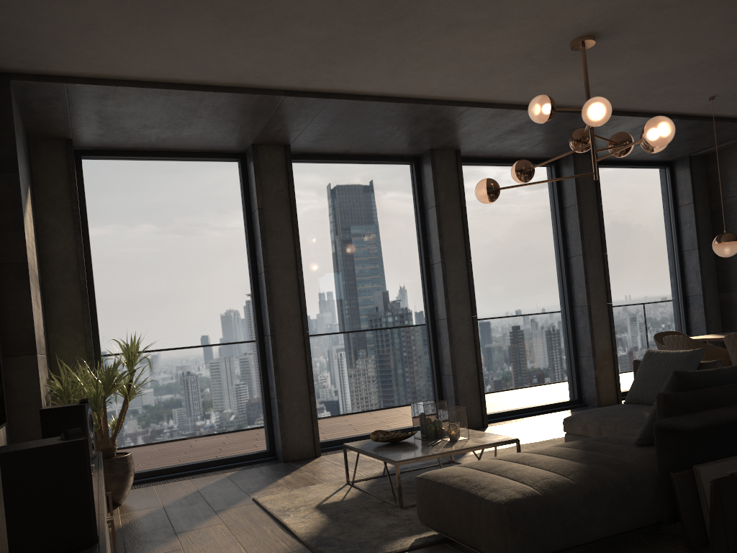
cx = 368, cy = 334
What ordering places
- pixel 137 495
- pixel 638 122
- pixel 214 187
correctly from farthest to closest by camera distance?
pixel 638 122 → pixel 214 187 → pixel 137 495

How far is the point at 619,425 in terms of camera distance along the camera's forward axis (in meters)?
4.38

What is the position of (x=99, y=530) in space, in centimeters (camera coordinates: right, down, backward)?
(-90, 65, -212)

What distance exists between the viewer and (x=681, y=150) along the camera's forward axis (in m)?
7.91

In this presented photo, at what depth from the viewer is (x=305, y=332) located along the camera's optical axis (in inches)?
240

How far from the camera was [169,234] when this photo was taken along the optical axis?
593cm

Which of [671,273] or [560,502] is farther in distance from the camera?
[671,273]

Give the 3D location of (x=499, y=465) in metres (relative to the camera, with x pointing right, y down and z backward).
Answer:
(0.67, 0.66, -3.23)

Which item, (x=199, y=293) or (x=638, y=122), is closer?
(x=199, y=293)

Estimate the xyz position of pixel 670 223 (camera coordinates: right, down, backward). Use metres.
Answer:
(4.02, -1.48, -8.46)

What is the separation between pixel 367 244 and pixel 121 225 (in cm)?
243

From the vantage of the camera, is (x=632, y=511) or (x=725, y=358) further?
(x=725, y=358)

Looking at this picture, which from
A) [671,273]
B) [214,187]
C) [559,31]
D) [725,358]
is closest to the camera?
[559,31]

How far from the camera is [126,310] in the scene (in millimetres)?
5756

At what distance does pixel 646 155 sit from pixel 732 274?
6.28ft

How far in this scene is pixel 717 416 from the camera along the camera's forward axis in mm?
2910

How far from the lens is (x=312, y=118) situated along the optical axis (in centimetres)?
545

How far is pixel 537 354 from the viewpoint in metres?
7.52

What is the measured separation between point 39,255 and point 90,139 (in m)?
1.09

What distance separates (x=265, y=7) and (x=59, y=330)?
3.16m

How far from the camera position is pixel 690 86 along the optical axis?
5746 mm

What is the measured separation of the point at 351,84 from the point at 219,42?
1209mm

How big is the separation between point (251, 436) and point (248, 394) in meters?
0.40
